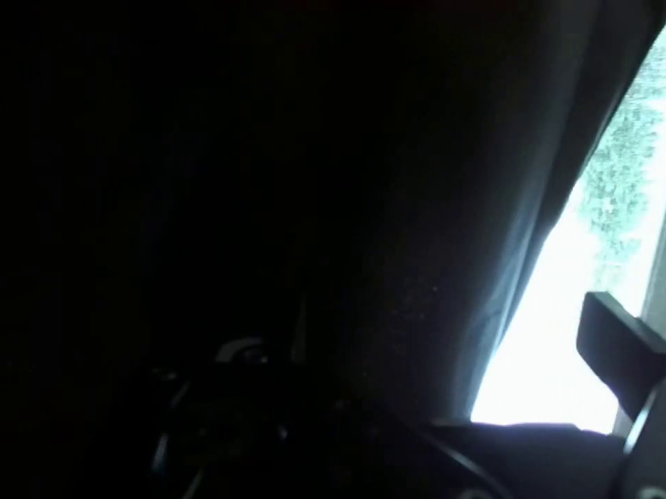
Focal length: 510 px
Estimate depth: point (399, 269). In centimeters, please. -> ~16.5 cm.
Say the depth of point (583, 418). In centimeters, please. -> ~40.0 cm.
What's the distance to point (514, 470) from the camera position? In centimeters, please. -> ~8.3 cm.
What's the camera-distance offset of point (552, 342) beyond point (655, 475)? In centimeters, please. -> ~31.2 cm.
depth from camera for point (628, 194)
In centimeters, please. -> ~34.6 cm.
